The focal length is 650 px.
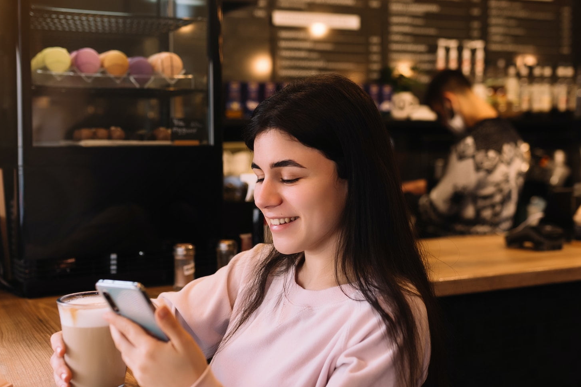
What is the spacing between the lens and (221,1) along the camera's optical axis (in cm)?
230

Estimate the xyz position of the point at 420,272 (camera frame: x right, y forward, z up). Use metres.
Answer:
(0.25, 1.27, -0.15)

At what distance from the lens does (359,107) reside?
1216mm

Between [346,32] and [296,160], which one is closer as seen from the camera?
[296,160]

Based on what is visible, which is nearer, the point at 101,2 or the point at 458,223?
the point at 101,2

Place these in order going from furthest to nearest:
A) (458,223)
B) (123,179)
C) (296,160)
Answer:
(458,223)
(123,179)
(296,160)

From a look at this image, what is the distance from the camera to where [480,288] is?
2.08 metres

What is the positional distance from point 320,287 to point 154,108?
1.20 metres

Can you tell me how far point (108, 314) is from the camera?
972mm

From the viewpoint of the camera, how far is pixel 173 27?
86.6 inches

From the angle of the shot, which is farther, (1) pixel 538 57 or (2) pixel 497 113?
(1) pixel 538 57

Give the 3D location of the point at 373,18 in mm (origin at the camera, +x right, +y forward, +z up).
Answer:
(585, 4619, 1240)

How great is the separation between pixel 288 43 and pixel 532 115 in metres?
1.90

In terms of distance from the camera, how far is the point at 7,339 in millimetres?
1477

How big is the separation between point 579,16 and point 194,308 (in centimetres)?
499

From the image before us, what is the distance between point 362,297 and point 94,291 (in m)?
0.48

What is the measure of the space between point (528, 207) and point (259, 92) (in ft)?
6.90

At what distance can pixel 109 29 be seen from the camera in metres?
2.14

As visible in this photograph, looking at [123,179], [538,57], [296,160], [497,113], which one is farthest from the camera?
[538,57]

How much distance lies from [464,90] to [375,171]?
2520 millimetres

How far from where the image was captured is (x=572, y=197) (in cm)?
279

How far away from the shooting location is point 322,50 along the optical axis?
4.45m

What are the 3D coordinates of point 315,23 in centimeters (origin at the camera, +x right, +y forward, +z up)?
(17, 442, 115)
